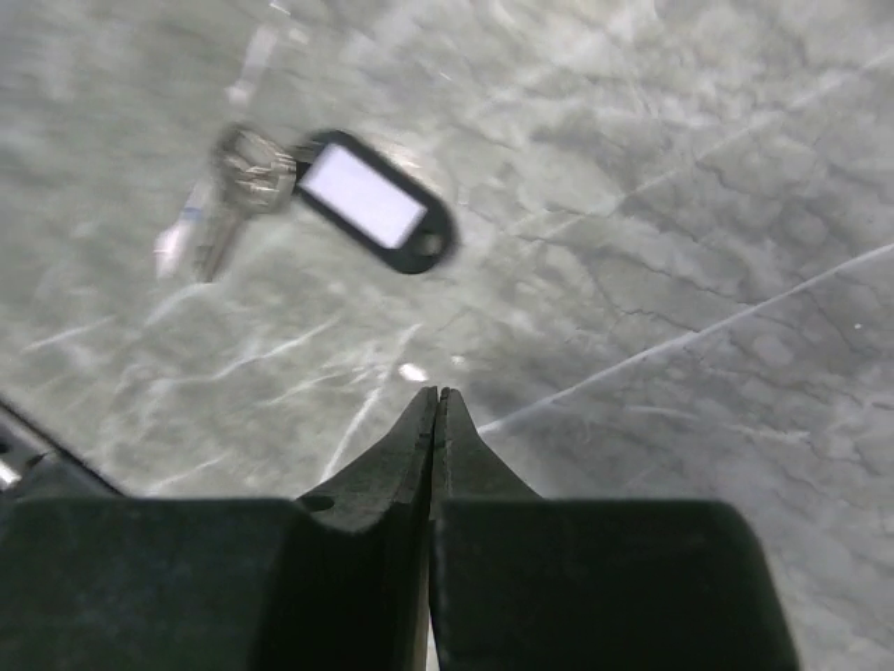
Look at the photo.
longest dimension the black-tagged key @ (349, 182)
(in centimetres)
5.1
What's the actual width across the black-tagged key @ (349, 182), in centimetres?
2.4
